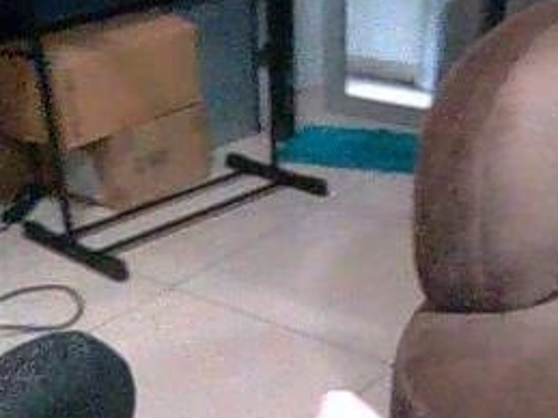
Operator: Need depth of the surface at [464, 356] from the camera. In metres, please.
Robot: ~0.938 m
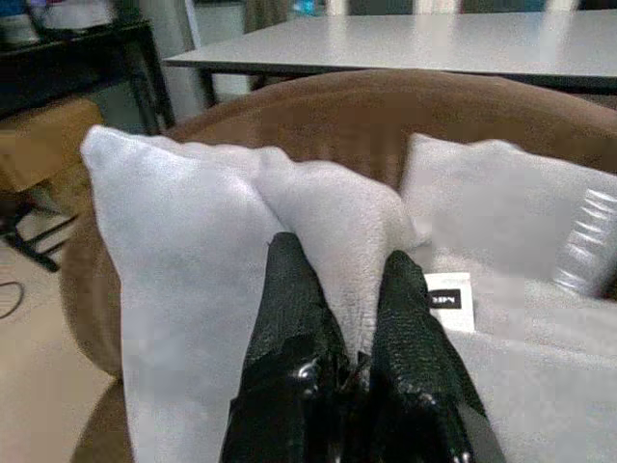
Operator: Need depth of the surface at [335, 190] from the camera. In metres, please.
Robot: ~0.079 m
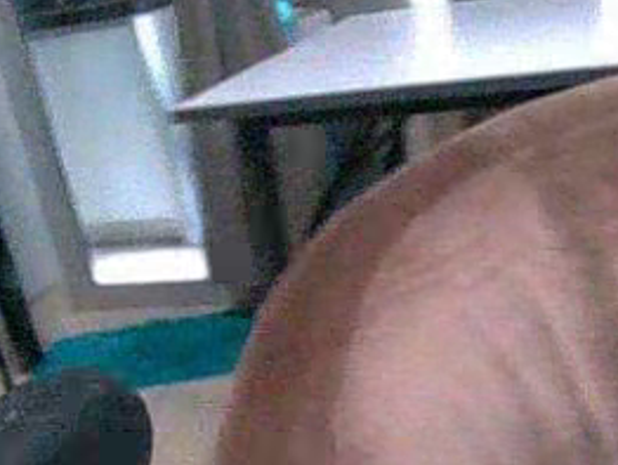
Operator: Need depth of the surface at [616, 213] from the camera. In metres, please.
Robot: ~0.701 m
